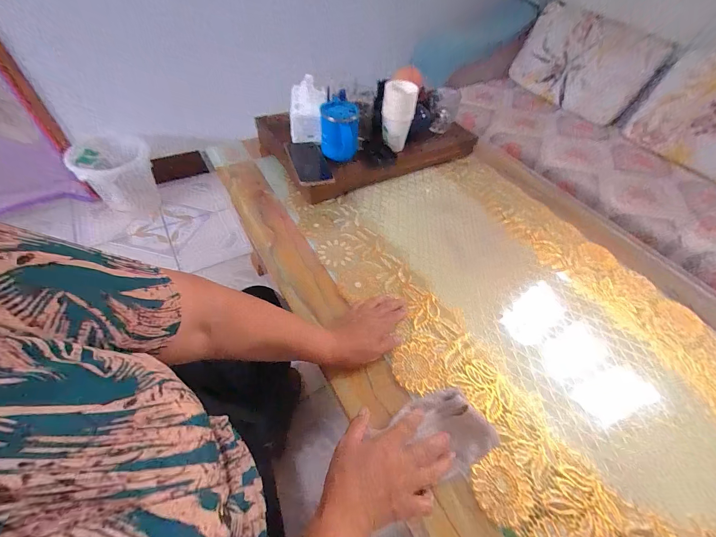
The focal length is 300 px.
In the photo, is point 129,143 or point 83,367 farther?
point 129,143

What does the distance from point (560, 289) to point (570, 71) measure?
1286 mm

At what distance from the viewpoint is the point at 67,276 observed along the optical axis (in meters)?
0.21

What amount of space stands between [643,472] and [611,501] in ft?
0.23

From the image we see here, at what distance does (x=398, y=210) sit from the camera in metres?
0.69

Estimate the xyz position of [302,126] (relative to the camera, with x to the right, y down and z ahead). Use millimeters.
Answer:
(-128, -327, 694)

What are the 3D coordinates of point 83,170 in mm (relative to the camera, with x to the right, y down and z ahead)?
(-943, -338, 1041)

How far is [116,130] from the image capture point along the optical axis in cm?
110.4

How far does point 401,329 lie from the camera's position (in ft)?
1.64

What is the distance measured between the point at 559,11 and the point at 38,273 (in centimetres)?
191.5

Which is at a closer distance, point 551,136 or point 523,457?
point 523,457

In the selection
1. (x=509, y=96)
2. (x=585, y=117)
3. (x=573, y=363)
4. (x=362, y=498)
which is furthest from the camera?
(x=509, y=96)

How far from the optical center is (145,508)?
0.18 meters

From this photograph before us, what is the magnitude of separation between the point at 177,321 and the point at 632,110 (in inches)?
68.04

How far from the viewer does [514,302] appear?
0.56 m

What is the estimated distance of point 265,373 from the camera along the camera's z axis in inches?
34.55

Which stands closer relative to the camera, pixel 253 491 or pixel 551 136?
pixel 253 491

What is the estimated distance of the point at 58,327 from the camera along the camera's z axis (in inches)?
7.82

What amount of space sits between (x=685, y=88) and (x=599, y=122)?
0.801ft

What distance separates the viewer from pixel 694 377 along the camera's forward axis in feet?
1.65

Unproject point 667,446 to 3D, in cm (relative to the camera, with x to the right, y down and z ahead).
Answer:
(44.0, 25.3, 43.0)

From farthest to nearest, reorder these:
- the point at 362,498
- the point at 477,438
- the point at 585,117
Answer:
the point at 585,117 > the point at 477,438 > the point at 362,498

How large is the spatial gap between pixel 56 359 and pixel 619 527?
59.2 cm
